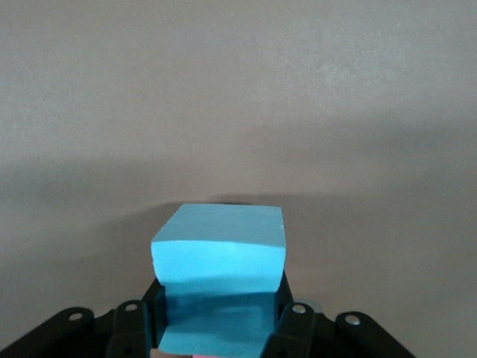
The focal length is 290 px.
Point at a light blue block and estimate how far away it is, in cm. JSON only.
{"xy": [219, 253], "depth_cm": 12.7}
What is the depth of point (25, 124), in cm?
18.9
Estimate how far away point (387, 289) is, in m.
0.25
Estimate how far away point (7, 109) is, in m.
0.19
